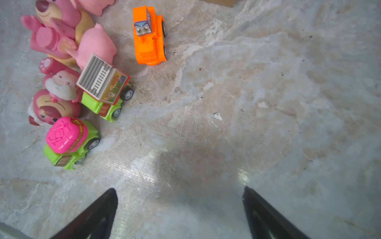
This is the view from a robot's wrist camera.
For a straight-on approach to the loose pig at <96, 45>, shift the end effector 3.0 inches left and 3.5 inches up.
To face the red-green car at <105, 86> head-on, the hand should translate 2.4 inches left and 2.4 inches up.
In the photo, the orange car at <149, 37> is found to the left of the gripper.
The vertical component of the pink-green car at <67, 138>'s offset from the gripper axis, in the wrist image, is 0.8 inches up.
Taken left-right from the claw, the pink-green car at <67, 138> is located 3.8 inches left.
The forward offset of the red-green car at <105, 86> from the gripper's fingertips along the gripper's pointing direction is 1.9 inches.
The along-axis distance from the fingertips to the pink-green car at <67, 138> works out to 1.4 inches.
